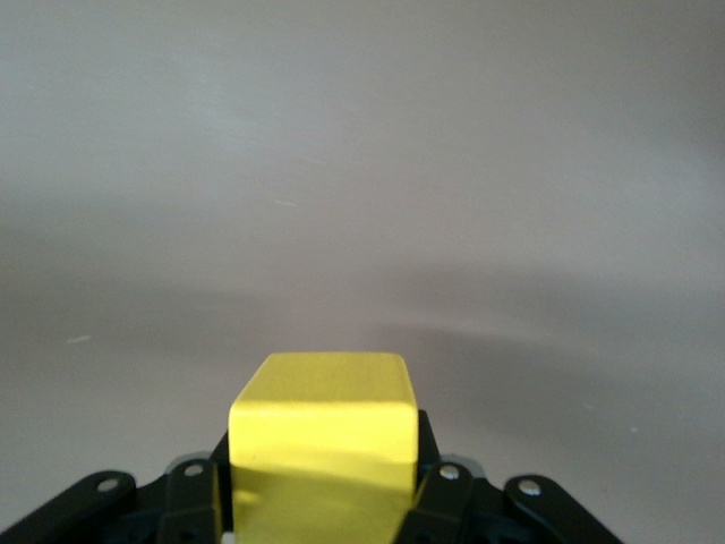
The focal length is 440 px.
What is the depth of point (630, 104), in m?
0.274
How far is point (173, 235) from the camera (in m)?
0.313
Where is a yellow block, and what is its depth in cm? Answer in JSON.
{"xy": [323, 424], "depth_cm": 12.3}
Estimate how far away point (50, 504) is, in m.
0.101
